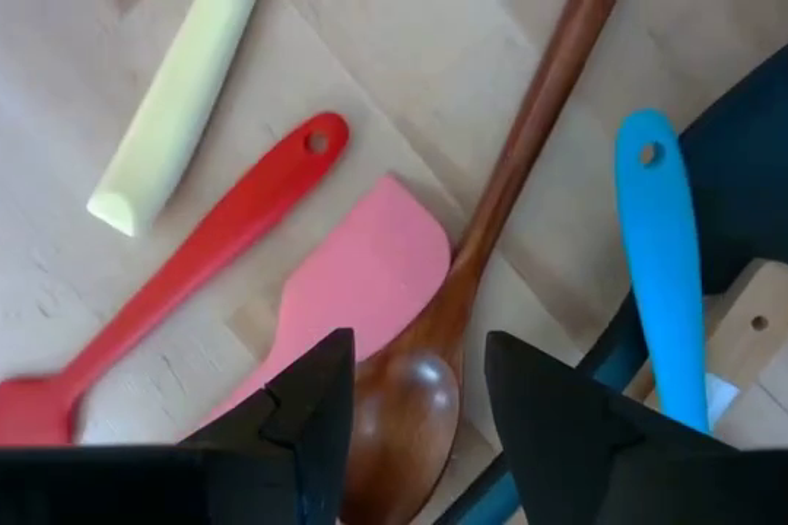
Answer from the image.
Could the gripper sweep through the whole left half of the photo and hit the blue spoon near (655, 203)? No
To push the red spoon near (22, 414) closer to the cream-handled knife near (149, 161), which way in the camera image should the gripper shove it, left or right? Right
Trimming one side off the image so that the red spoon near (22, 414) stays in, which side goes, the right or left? Right
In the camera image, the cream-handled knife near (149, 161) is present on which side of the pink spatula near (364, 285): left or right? Left
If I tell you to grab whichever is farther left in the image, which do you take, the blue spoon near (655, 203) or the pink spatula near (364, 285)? The pink spatula
